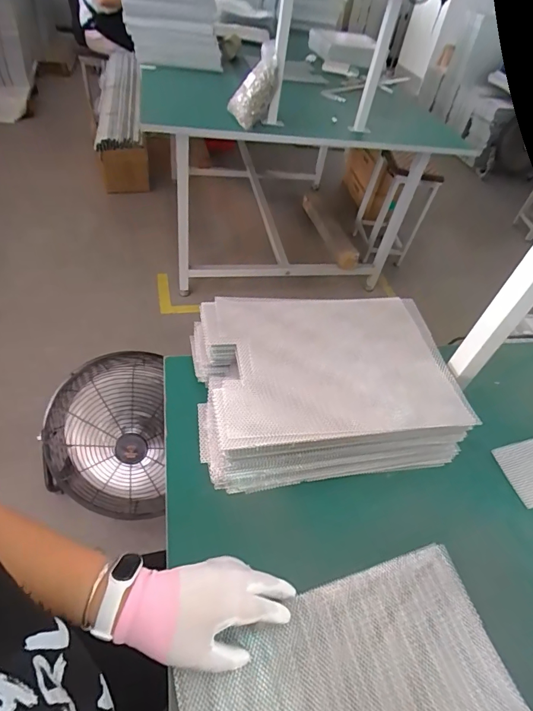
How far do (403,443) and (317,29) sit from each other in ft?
7.350

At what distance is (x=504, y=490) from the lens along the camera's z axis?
56.9cm

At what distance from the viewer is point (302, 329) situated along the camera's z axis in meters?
0.620

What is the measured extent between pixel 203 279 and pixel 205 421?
1287 millimetres

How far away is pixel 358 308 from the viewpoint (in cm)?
65.7

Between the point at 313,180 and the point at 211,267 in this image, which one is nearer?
the point at 211,267

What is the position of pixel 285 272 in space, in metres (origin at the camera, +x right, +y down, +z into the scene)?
(0.083, -0.356, 1.760)

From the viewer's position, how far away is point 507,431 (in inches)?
25.25

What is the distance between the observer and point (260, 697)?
390 millimetres

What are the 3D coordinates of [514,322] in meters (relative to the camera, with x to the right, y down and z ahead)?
(0.312, -0.041, 0.514)

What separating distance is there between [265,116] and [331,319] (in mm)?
911

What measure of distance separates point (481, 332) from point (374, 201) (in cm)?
178.4

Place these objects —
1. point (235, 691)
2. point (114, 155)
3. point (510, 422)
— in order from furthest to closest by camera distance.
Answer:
point (114, 155), point (510, 422), point (235, 691)

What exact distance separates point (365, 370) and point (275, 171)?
1882mm

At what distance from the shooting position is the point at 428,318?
2.123m

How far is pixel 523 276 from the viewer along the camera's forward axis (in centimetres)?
47.9

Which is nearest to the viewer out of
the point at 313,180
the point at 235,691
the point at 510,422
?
the point at 235,691

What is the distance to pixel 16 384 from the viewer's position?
1.574 meters

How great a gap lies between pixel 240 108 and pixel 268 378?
1.015 metres

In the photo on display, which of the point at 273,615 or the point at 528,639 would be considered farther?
the point at 528,639

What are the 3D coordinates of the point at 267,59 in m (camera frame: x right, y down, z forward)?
(0.002, -0.797, 1.102)

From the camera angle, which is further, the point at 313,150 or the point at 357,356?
the point at 313,150

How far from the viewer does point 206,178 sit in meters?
2.434
